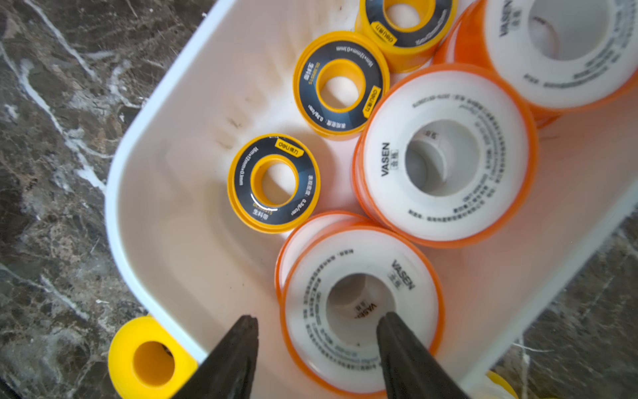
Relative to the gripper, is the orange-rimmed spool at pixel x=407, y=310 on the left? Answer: no
